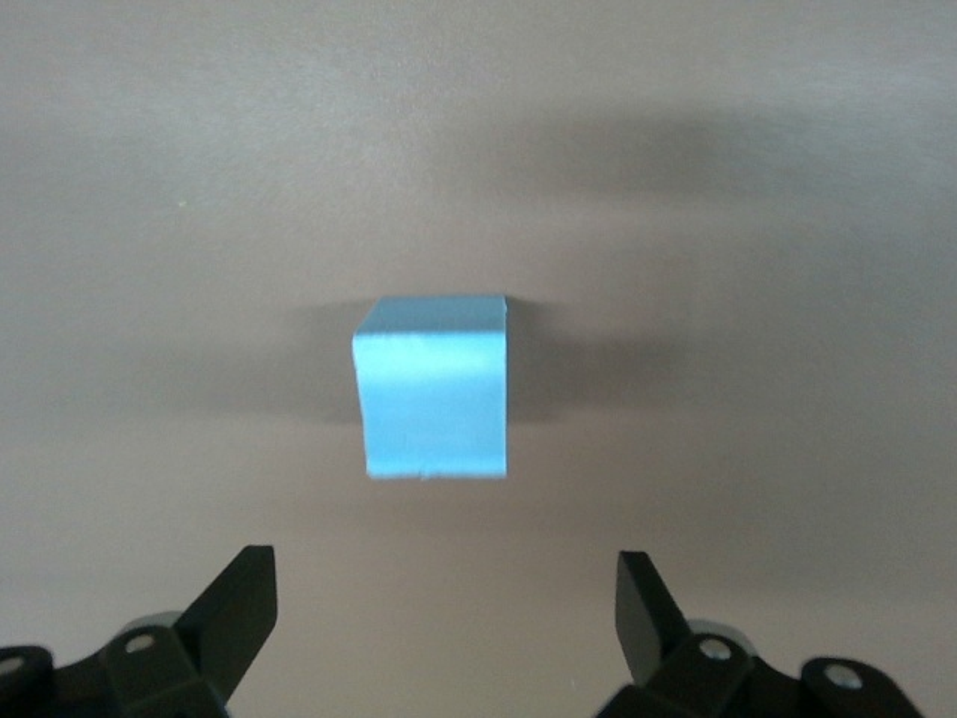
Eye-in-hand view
Query: Could a parallel gripper set to 2.3 cm close around the small light sky-blue matte cube?
Result: no
